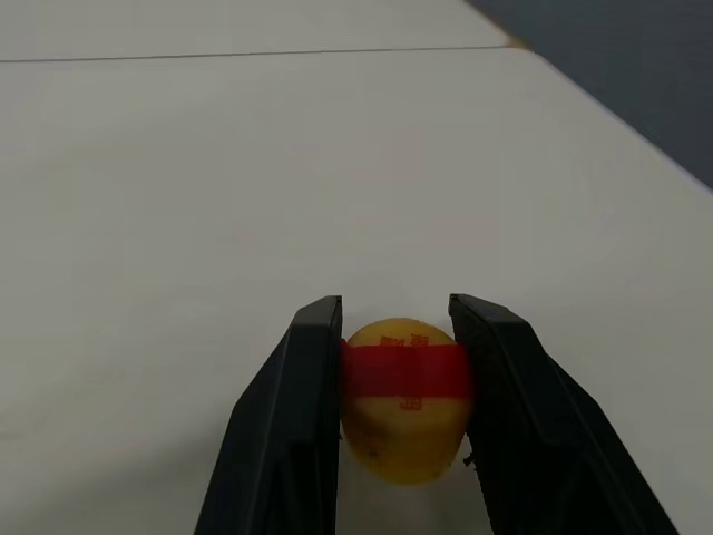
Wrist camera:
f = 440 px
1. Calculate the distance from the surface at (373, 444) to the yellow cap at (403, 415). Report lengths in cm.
About 0.9 cm
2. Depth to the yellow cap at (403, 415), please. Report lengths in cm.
About 7.5 cm
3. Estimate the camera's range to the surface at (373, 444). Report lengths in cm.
About 7.9 cm
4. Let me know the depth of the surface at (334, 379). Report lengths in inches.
About 3.1 in
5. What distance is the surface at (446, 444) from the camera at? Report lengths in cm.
About 7.8 cm
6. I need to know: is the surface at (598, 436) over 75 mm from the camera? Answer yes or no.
No
